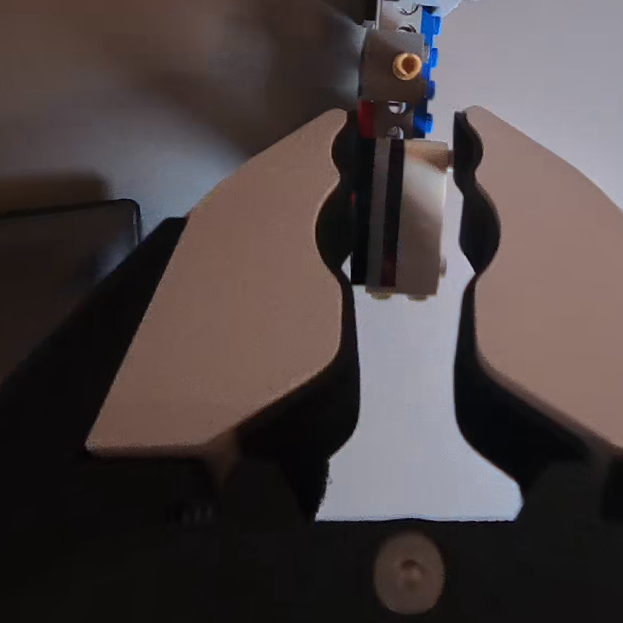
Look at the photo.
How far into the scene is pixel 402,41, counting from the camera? Somewhere near 12.1 cm.
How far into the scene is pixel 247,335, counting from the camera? Somewhere near 8.1 cm.
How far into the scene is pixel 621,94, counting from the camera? Somewhere near 18.7 cm.
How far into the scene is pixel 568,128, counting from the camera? Somewhere near 19.0 cm.
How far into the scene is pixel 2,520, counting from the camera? Somewhere near 6.9 cm.
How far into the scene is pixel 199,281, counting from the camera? Somewhere near 8.8 cm.
